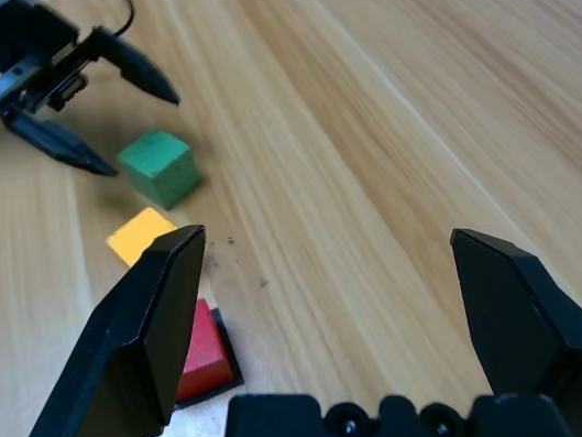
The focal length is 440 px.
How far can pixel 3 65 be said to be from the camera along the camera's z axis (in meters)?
0.303

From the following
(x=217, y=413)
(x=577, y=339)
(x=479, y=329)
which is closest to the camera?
(x=577, y=339)

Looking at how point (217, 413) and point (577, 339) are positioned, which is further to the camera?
point (217, 413)

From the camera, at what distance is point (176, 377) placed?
3.96 inches

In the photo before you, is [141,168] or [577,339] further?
[141,168]

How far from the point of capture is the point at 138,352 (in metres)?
0.081

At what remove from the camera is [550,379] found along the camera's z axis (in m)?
0.083

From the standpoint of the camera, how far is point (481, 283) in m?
0.111

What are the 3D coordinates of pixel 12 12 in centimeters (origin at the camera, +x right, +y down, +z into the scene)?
(-19.3, -14.3, 29.9)

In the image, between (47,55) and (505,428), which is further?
(47,55)

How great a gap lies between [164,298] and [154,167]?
24.8cm

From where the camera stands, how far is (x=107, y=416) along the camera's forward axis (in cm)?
7.3

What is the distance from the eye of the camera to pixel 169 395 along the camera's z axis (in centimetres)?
9.6

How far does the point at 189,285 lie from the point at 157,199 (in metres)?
0.242

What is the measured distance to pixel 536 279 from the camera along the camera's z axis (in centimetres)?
9.4

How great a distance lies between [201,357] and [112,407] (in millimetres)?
170

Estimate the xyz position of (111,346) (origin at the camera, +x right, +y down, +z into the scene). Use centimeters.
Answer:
(-3.2, 2.3, 7.8)

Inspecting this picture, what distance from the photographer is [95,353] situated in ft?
0.251

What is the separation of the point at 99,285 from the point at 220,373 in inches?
4.84

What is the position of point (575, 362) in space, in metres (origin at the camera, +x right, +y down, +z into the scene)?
(0.052, 0.027, 0.079)

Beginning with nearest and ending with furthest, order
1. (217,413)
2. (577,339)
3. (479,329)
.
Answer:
(577,339) → (479,329) → (217,413)

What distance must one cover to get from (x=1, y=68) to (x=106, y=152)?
0.103 metres

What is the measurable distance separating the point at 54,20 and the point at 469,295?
0.330 metres
